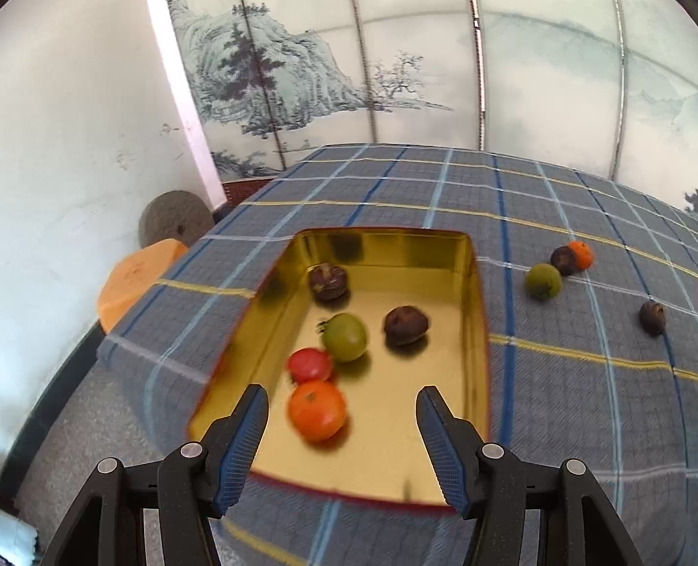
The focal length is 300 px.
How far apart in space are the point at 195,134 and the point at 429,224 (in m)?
1.647

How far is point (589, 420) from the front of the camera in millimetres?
156

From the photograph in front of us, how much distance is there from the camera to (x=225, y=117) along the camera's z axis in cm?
132.3

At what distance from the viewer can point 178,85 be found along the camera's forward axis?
122.0 centimetres

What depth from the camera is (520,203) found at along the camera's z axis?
40.7cm

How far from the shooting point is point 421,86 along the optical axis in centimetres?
88.7

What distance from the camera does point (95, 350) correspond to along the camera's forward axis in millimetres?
1092

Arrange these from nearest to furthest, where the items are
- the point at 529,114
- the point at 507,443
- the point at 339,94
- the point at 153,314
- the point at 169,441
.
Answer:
the point at 507,443 → the point at 169,441 → the point at 153,314 → the point at 529,114 → the point at 339,94

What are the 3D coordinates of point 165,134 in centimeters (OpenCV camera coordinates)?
(-98.7, -84.1, 129.7)

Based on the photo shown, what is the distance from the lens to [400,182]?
49.3 centimetres

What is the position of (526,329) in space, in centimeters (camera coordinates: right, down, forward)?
(15.7, 3.7, 23.2)

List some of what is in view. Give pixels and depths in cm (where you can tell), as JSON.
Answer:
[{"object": "scuffed white wall", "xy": [43, 150]}, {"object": "translucent folding screen", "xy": [339, 76], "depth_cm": 104.3}, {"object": "orange stool", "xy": [137, 286], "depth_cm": 67.6}, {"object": "round grey millstone", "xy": [174, 219], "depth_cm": 139.8}, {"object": "speckled grey floor", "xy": [88, 421]}, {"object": "grey-blue plaid cloth", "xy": [562, 372], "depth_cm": 19.3}]

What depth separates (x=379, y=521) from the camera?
0.472ft

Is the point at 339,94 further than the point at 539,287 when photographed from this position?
Yes

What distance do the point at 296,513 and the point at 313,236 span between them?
0.248 meters

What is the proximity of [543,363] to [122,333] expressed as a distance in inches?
17.80

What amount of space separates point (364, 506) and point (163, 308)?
1.027 feet

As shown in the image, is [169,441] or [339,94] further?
[339,94]
